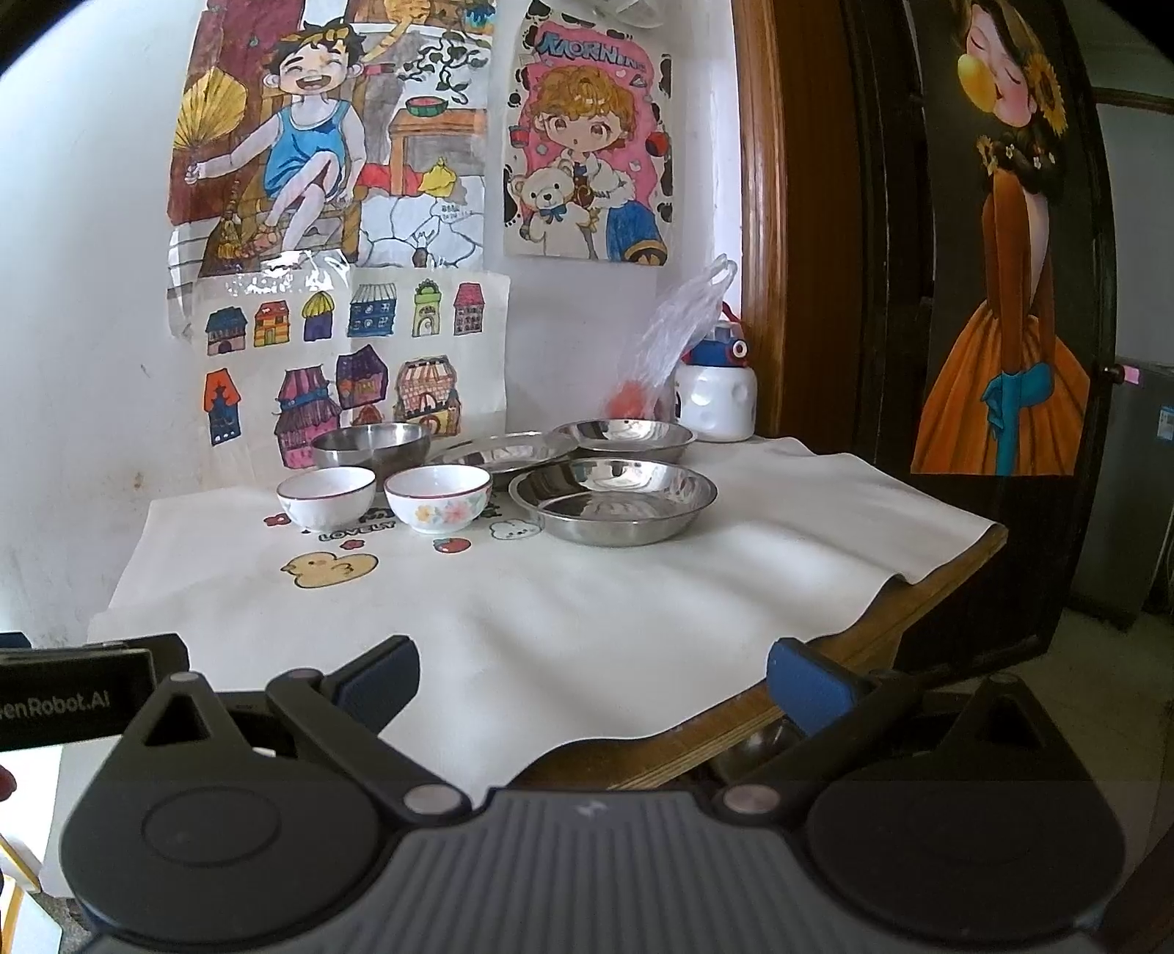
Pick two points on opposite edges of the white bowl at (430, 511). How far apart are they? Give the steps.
Actual size ≈ 7.8 cm
Opposite edges: (387, 499), (488, 499)
Apparent size = 488 − 387 = 101 px
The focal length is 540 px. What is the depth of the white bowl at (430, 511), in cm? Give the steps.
Distance from the camera = focal length × actual size / apparent size = 540 × 7.8 / 101 = 41.7 cm
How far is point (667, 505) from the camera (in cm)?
44.6
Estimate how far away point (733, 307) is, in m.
0.752
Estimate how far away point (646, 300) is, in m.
0.729
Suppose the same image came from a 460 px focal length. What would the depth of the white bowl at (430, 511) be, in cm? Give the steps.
Distance from the camera = focal length × actual size / apparent size = 460 × 7.8 / 101 = 35.5 cm
